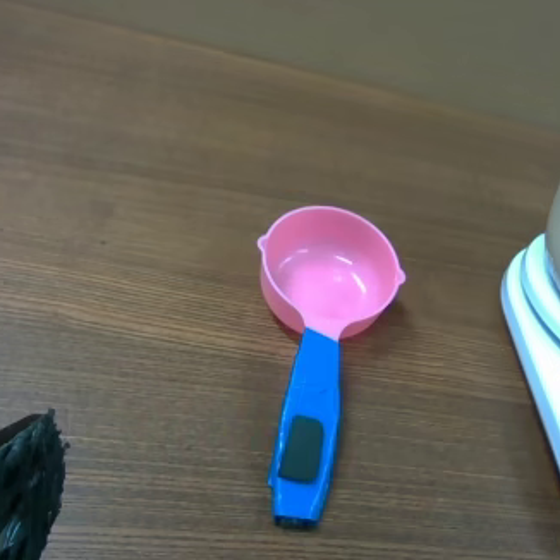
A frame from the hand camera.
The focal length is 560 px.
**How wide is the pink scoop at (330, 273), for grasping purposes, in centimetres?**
My estimate is 7.3 cm.

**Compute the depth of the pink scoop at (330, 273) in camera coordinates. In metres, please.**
0.317 m from the camera.

